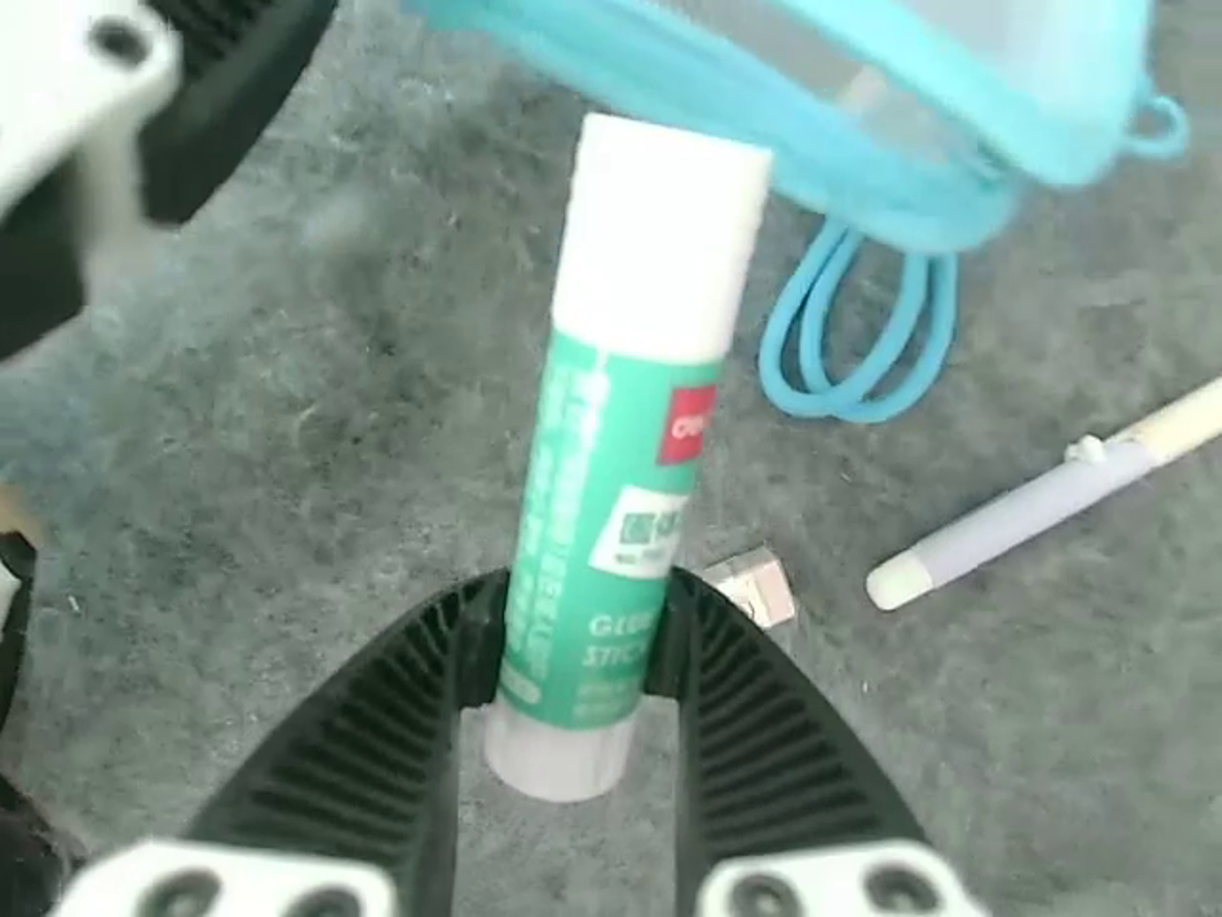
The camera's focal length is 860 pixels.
1. In this image, which is closer: the pale pen or the green-and-white glue stick?
green-and-white glue stick
2. I need the width of the green-and-white glue stick. (Unit: inches)
0.9
